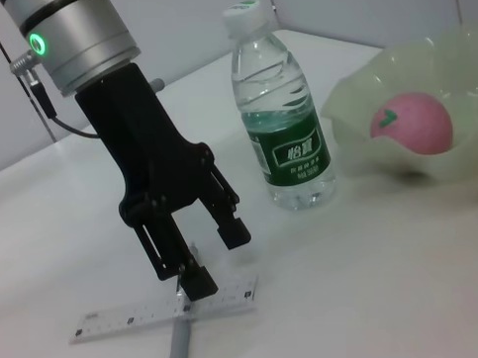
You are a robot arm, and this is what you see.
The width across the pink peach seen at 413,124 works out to 5.9 cm.
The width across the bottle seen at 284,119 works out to 5.8 cm.
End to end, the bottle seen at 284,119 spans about 18.0 cm.
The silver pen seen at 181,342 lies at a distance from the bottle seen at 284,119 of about 18.4 cm.
